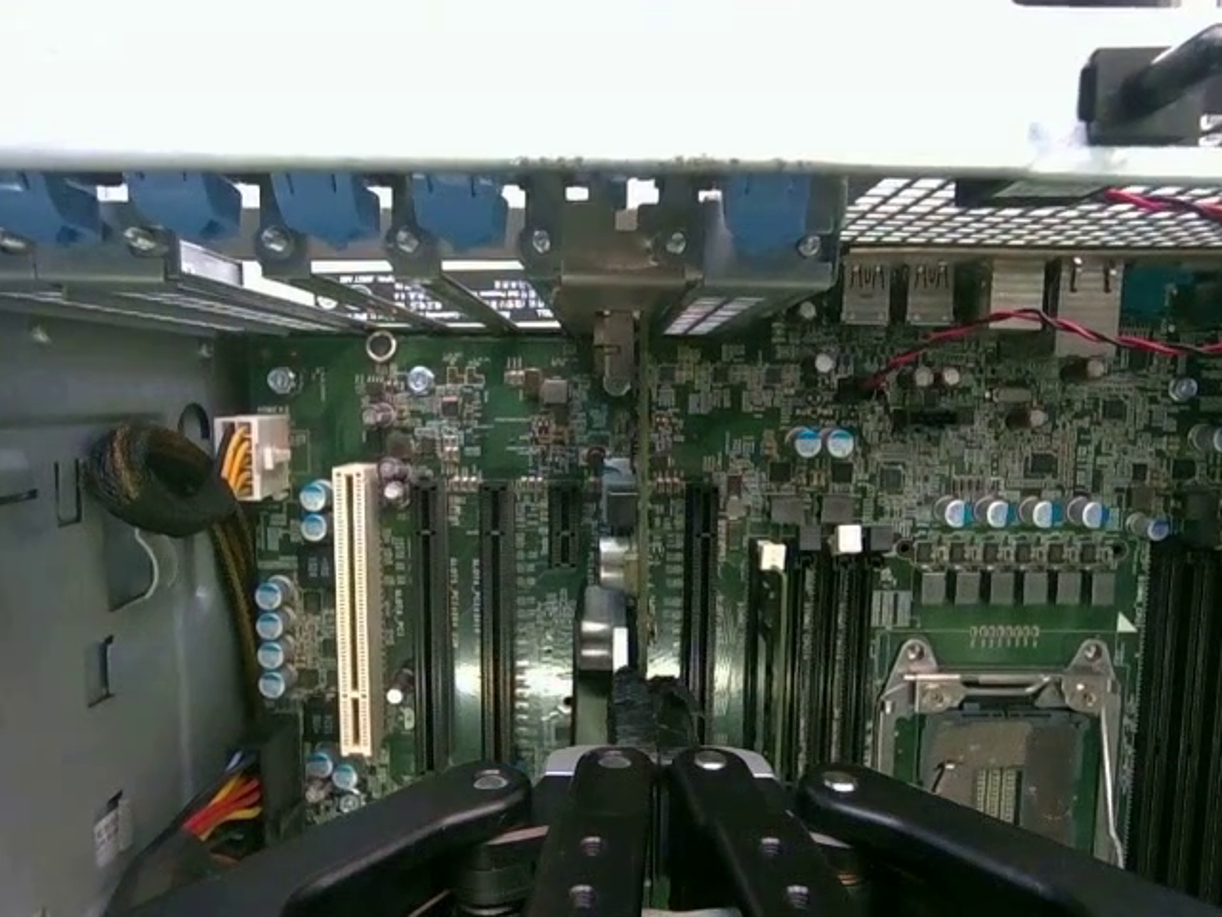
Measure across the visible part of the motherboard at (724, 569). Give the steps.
True span ~ 27.7 cm
Edges: (258, 545), (1164, 592)
Span in pixels = sqrt((1164 - 258)**2 + (592 - 545)**2) = 907 px
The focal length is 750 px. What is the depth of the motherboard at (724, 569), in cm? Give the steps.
Depth = focal length * true span / span in pixels = 750 * 27.7 / 907 = 22.9 cm
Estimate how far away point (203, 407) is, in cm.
21.2
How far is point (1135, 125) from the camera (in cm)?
7.4
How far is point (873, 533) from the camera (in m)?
0.210
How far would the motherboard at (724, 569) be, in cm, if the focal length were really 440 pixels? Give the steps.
Depth = focal length * true span / span in pixels = 440 * 27.7 / 907 = 13.4 cm
